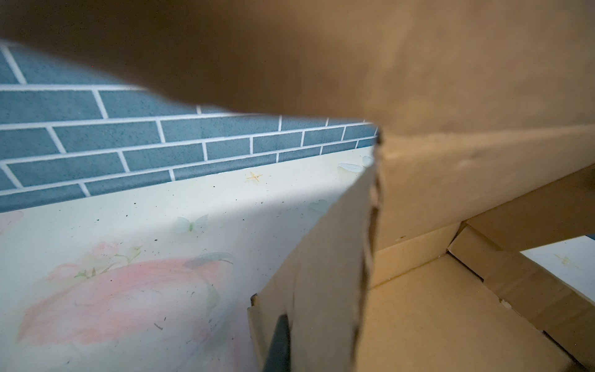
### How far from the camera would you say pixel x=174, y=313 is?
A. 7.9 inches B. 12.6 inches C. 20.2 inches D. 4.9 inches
A

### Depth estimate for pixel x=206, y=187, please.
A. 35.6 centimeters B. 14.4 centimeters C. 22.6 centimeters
A

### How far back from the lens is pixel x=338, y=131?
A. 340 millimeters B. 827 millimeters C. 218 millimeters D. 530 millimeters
D

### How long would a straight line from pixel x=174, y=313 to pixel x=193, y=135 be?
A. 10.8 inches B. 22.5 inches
A

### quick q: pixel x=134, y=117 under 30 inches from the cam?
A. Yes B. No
A

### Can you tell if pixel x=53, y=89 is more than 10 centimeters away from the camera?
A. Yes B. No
A

